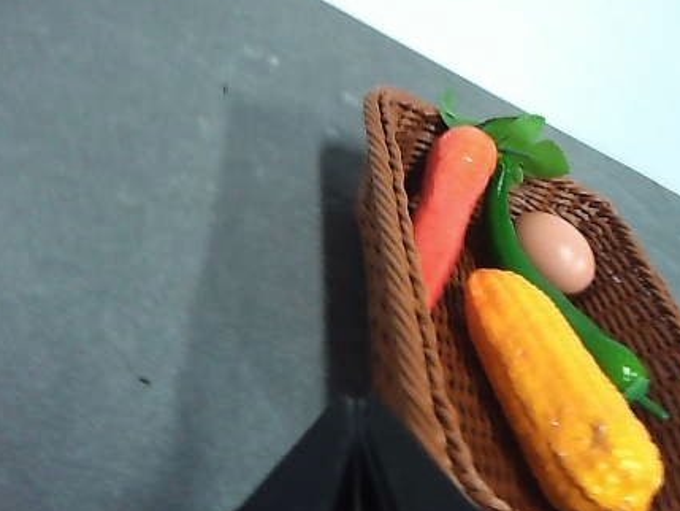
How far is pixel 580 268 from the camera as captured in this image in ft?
1.413

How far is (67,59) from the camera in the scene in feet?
1.315

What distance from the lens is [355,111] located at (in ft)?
1.819

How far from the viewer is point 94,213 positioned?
32.0 centimetres

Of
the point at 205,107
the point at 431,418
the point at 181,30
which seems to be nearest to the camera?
the point at 431,418

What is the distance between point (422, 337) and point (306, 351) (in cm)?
7.9

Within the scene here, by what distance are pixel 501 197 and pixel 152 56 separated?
0.235m

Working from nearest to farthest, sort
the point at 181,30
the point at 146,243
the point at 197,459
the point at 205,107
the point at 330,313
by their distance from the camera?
the point at 197,459
the point at 146,243
the point at 330,313
the point at 205,107
the point at 181,30

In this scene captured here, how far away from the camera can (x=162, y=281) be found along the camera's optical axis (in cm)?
31.0

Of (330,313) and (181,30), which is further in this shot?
(181,30)

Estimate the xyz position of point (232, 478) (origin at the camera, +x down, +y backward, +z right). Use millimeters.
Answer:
(78, -257, -38)

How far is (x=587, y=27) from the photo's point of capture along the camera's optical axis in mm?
748

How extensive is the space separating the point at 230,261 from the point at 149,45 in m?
0.194

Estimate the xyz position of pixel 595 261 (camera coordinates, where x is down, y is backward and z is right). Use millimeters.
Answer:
(4, -465, 166)

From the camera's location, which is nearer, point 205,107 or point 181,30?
point 205,107

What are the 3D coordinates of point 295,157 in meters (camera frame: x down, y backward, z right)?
(-0.061, -0.450, -0.028)

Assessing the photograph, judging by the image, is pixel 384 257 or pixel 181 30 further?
pixel 181 30

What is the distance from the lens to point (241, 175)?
1.328ft

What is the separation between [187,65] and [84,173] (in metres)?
0.158

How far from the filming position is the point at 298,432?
28.7 centimetres

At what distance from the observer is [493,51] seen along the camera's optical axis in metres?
0.763

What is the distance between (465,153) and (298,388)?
177 millimetres

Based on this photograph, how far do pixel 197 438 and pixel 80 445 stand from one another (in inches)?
1.61
